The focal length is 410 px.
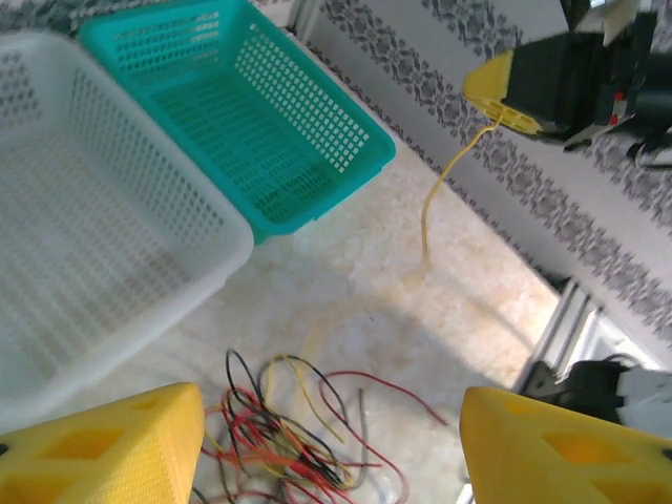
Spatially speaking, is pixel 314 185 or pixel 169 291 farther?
pixel 314 185

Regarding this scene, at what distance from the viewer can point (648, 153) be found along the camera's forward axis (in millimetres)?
283

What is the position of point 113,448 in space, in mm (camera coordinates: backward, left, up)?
(-64, 34, -30)

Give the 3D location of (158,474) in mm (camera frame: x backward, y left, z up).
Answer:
(-72, 30, -38)

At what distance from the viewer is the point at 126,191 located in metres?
0.498

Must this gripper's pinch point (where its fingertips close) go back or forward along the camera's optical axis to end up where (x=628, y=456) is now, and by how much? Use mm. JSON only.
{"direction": "back", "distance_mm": 31}

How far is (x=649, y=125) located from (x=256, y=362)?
411 millimetres

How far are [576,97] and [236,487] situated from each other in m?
0.439

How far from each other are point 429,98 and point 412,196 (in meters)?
0.205

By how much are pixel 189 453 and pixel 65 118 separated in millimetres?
551

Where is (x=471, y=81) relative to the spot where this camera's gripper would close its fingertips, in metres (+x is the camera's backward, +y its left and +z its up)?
(-0.203, -0.102, 0.160)

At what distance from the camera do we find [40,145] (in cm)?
48.6

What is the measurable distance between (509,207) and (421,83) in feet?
0.928

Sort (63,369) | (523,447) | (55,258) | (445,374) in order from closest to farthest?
(523,447)
(63,369)
(55,258)
(445,374)

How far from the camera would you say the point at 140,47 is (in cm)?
53.9

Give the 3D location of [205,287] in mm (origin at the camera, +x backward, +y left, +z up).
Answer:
(-378, 113, -29)

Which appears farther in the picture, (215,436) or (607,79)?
(215,436)

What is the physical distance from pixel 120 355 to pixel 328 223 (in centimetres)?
35.0

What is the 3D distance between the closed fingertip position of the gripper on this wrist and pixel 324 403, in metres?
0.408

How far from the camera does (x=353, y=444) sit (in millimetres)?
467

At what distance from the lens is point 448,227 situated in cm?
70.2

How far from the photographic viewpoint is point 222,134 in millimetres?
604

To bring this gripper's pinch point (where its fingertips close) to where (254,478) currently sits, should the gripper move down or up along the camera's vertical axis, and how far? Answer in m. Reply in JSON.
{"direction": "down", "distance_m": 0.190}

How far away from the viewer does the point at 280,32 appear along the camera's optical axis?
60.2 centimetres

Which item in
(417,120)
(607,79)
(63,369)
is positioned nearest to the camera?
(607,79)

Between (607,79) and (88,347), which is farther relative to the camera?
(88,347)

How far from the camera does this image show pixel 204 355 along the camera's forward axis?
45.2 cm
